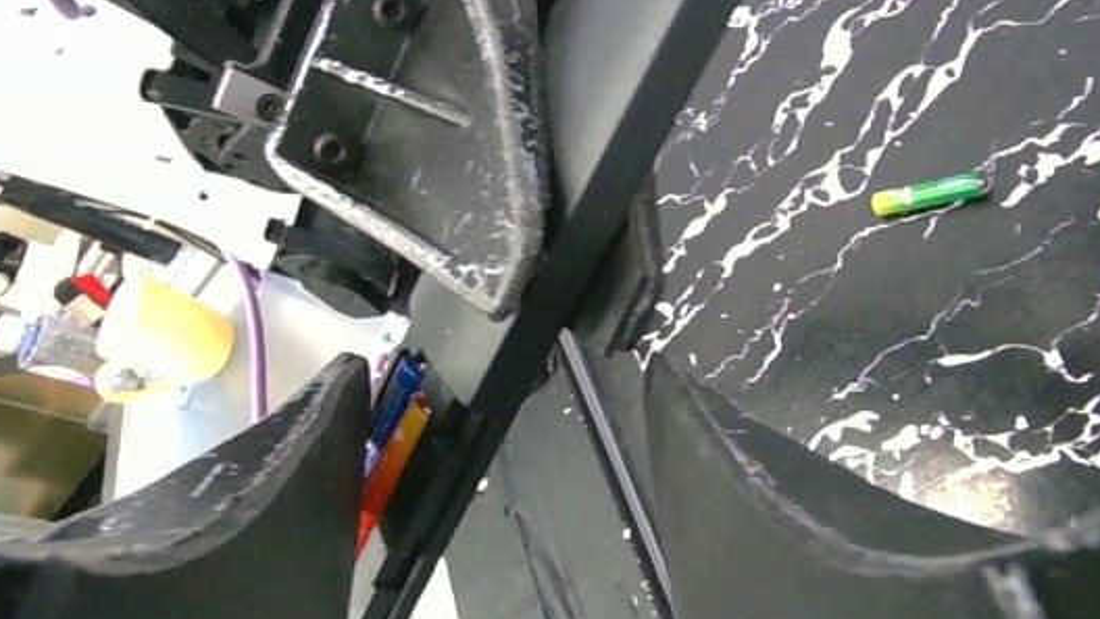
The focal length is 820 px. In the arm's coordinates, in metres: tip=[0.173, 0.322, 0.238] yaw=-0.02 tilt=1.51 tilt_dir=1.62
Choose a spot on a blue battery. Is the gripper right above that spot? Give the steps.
Blue battery: pixel (407, 374)
Going straight down, the gripper lands at: (519, 375)
Gap right in the image ≈ -0.006 m
Gap up in the image ≈ -0.005 m
Image right, in the arm's axes = (cos(yaw), sin(yaw)) = (cos(-0.02), sin(-0.02)) = (1.000, -0.020)
Image up, in the arm's axes = (-sin(yaw), cos(yaw)) = (0.020, 1.000)
Move = gap right · image right + gap up · image up = -0.006 · (1.000, -0.020) + (-0.005) · (0.020, 1.000) = (-0.006, -0.005) m
Goal = tip + move = (0.173, 0.322) + (-0.006, -0.005) = (0.167, 0.317) m
Length of the move = √((-0.006)² + (-0.005)²) = 0.008 m
Lined up (within 0.02 m)? 0.008 < 0.02, so yes
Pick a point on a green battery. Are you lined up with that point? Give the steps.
Green battery: pixel (940, 192)
Going straight down, the gripper lands at: (519, 375)
Gap right in the image ≈ 0.038 m
Gap up in the image ≈ 0.147 m
Image right, in the arm's axes = (cos(yaw), sin(yaw)) = (cos(-0.02), sin(-0.02)) = (1.000, -0.020)
Image up, in the arm's axes = (-sin(yaw), cos(yaw)) = (0.020, 1.000)
Move = gap right · image right + gap up · image up = 0.038 · (1.000, -0.020) + 0.147 · (0.020, 1.000) = (0.041, 0.146) m
Goal = tip + move = (0.173, 0.322) + (0.041, 0.146) = (0.214, 0.468) m
Length of the move = √(0.041² + 0.146²) = 0.152 m
Lined up (within 0.02 m)? 0.152 ≥ 0.02, so no
